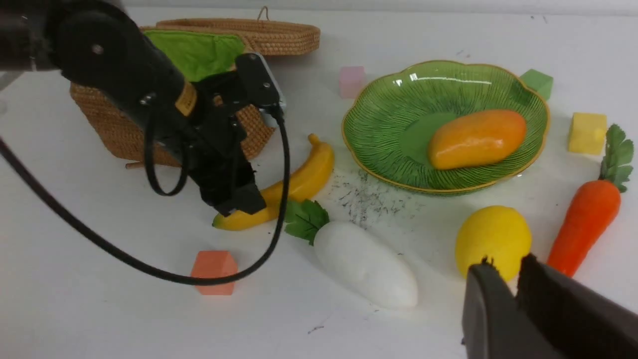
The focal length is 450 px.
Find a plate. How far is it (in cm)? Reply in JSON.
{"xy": [412, 100], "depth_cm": 63.7}
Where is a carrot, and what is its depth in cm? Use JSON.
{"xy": [594, 207], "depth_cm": 44.2}
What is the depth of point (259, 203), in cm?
46.9
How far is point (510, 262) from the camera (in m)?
0.41
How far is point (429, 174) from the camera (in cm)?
55.3
